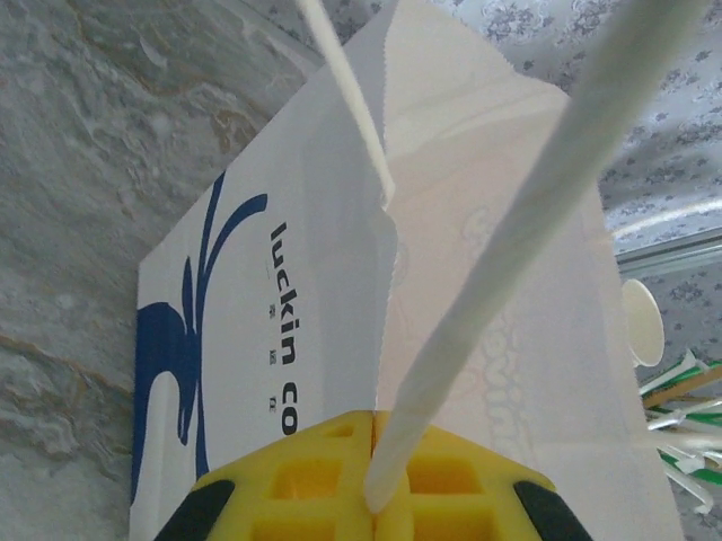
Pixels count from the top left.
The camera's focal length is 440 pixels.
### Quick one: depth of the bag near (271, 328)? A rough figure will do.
Approx. 16 cm

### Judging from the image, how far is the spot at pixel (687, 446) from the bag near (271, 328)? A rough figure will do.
Approx. 51 cm

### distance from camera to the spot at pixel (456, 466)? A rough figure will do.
Approx. 7 cm

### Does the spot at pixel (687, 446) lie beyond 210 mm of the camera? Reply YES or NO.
YES

